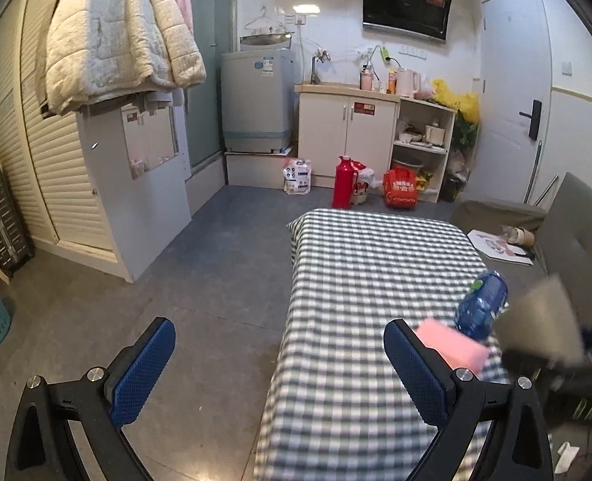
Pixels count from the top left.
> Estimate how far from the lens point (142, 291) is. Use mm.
997mm from the camera.
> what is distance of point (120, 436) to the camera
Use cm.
4cm or so.
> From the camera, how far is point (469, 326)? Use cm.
28cm, roughly.
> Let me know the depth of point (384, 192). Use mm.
It's 1804mm away.
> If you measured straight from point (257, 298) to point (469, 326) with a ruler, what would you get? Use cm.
86cm or so.
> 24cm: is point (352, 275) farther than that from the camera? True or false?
True.
